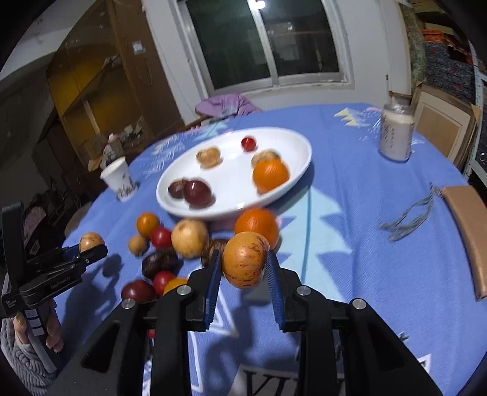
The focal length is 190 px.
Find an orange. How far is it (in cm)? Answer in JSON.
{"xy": [259, 220], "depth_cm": 17.0}
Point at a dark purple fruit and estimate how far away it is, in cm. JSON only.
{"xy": [197, 191], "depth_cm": 23.9}
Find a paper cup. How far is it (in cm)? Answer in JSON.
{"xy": [115, 175], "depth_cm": 33.4}
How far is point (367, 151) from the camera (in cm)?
27.8
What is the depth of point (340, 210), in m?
0.200
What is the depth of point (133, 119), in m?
1.341
